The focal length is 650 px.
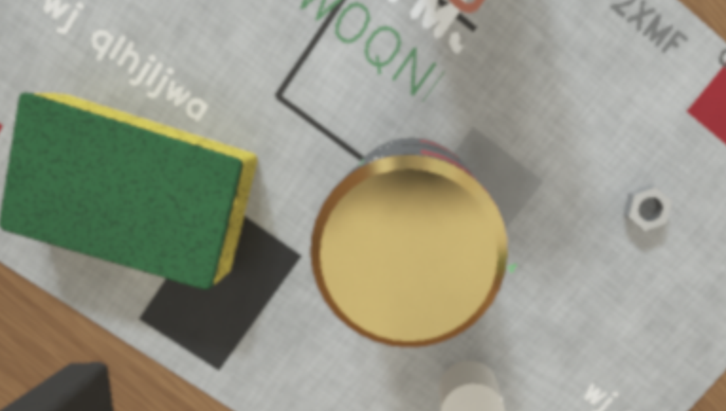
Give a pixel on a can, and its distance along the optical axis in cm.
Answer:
(408, 247), 21.2 cm

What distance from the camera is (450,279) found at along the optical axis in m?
0.213

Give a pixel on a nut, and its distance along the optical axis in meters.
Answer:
(658, 213), 0.317 meters

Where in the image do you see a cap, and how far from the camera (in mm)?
(471, 402), 314 mm

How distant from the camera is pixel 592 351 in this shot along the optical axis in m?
0.337

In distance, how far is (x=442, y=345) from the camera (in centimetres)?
34.3

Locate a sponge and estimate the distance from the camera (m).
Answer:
[124, 188], 0.308 m

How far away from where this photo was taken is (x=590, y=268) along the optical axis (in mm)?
330

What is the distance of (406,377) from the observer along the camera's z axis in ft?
1.140

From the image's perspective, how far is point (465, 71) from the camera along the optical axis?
32.1 cm

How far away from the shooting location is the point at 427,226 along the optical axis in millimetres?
211
